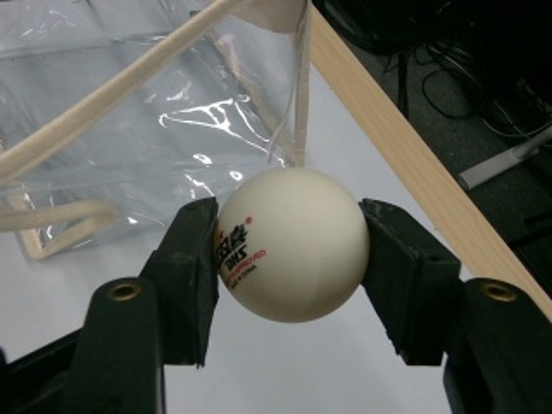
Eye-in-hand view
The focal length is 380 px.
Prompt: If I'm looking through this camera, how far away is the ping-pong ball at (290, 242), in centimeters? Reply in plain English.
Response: The ping-pong ball at (290, 242) is at a depth of 8.1 centimeters.

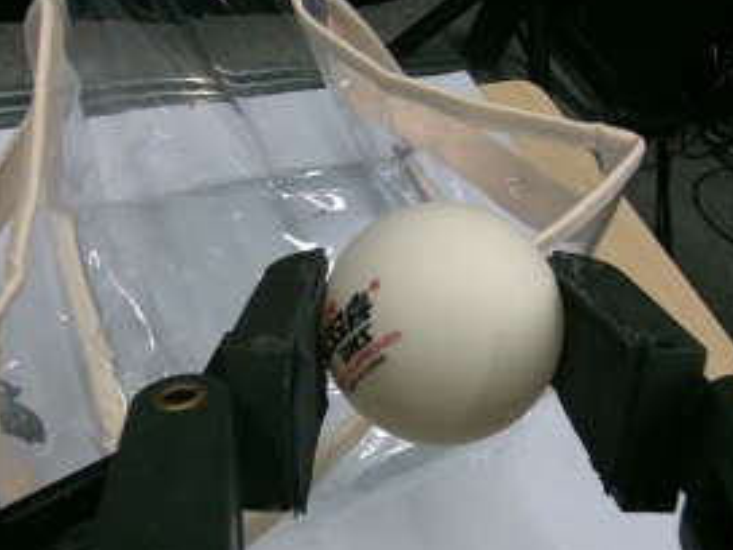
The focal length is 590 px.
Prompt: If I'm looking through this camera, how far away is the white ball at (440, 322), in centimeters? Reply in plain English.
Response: The white ball at (440, 322) is at a depth of 8.3 centimeters.

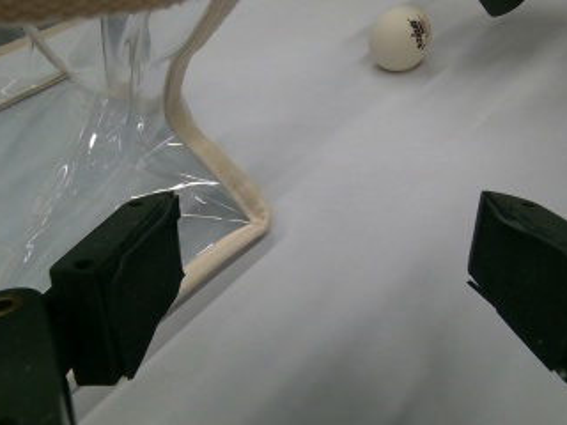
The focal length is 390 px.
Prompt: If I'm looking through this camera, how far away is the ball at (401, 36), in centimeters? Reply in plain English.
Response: The ball at (401, 36) is at a depth of 23.5 centimeters.

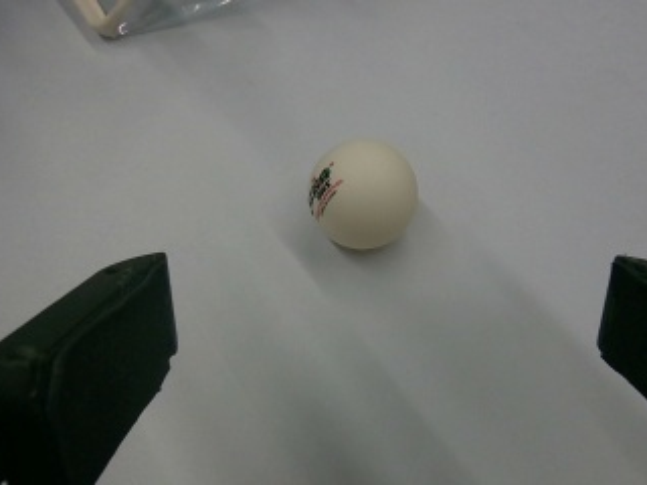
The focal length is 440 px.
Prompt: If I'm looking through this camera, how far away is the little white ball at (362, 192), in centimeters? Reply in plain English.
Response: The little white ball at (362, 192) is at a depth of 14.2 centimeters.

